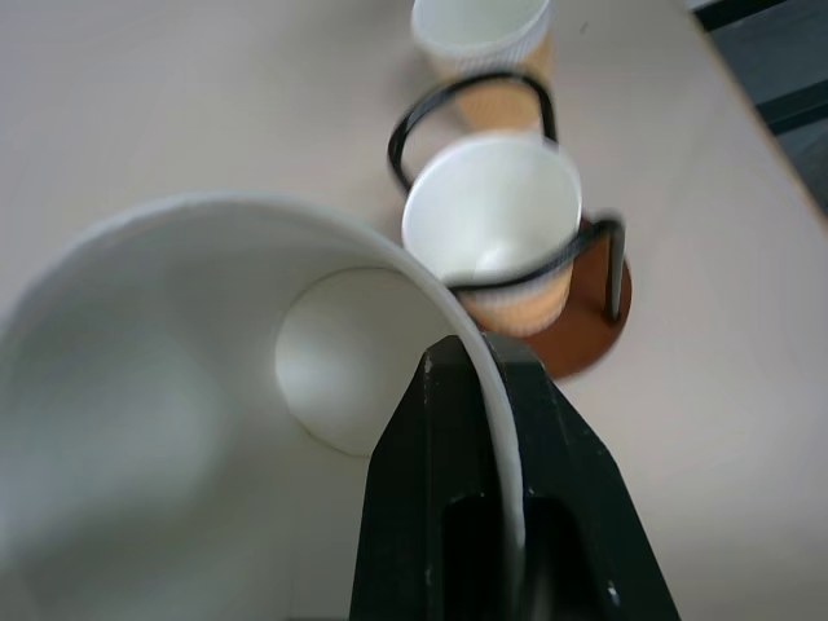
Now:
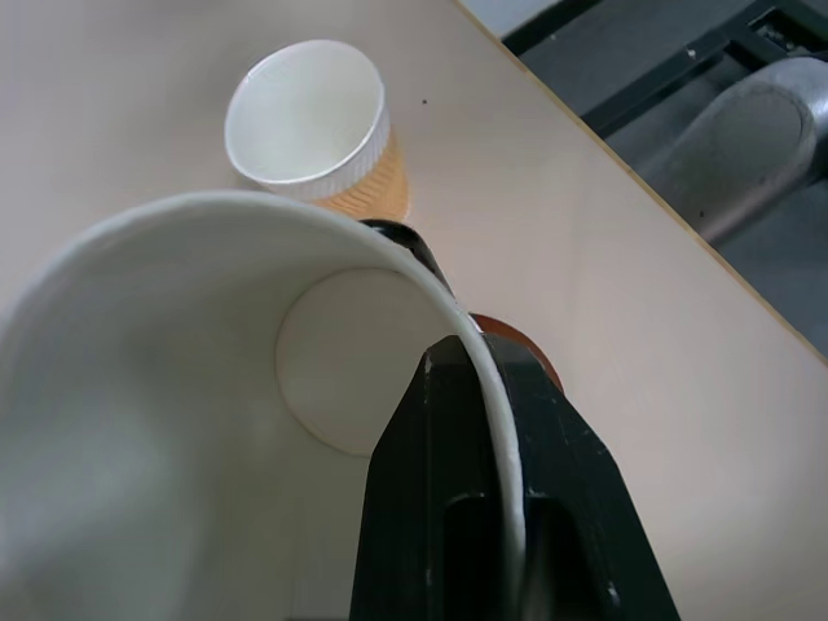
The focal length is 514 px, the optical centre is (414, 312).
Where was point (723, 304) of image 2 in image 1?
[808, 254]
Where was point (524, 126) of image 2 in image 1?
[670, 62]
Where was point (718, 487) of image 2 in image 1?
[746, 402]
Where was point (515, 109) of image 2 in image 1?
[667, 46]
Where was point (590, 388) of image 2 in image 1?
[657, 295]
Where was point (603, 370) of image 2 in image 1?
[674, 283]
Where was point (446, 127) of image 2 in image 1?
[598, 51]
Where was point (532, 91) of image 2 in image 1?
[688, 32]
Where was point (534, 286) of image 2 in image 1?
[635, 201]
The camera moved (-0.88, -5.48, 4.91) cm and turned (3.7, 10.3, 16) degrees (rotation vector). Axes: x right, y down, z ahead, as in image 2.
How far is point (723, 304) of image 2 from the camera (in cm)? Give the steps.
Same point in image 1: (808, 254)
Lens distortion: small
Without the rotation = (808, 254) rotated by (-3.7, -10.3, -16) degrees = (653, 209)
Disparity in y = 209 − 304 = -95 px
Pixels from centre = 209 − 312 = -103 px
Depth = (focal length × move down − pixels from centre × move ahead) ÷ disparity = (514 × (-5.48) − (-103) × 4.91) ÷ (-95) = (-2816.72 − (-505.73)) ÷ (-95) = -2310.99 ÷ (-95) = 24.3 cm
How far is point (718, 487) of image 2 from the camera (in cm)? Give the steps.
Same point in image 1: (746, 402)
Lens distortion: small
Without the rotation = (746, 402) rotated by (-3.7, -10.3, -16) degrees = (645, 351)
Disparity in y = 351 − 487 = -136 px
Pixels from centre = 351 − 312 = 39 px
Depth = (focal length × move down − pixels from centre × move ahead) ÷ disparity = (514 × (-5.48) − 39 × 4.91) ÷ (-136) = (-2816.72 − 191.49) ÷ (-136) = -3008.21 ÷ (-136) = 22.1 cm
